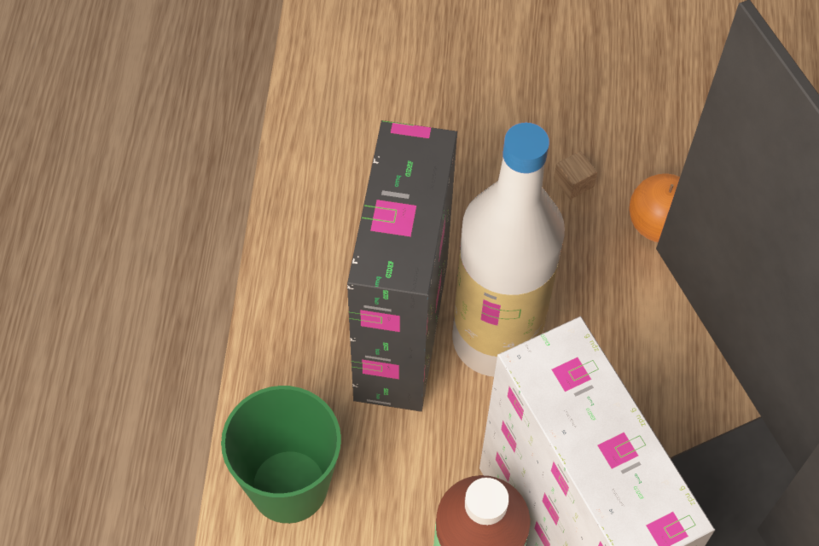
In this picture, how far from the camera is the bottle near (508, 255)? Approximately 103.6 centimetres
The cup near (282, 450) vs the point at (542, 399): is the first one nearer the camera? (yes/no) No
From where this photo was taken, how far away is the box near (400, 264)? Approximately 101.8 centimetres
